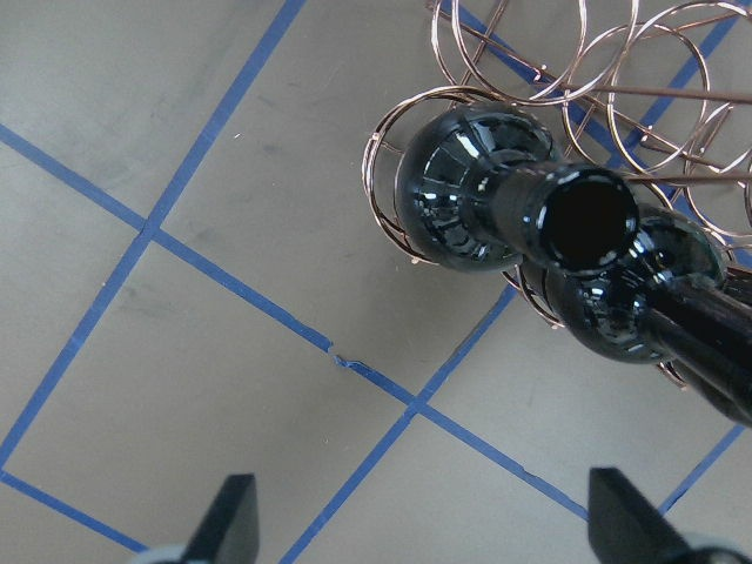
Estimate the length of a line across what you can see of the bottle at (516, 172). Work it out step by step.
True span ≈ 7.5 cm
Endpoints: (515, 264), (518, 110)
Apparent span = √((518 − 515)² + (264 − 110)²) = 154 px
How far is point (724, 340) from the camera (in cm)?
17.7
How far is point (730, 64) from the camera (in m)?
0.37
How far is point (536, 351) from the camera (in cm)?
42.0
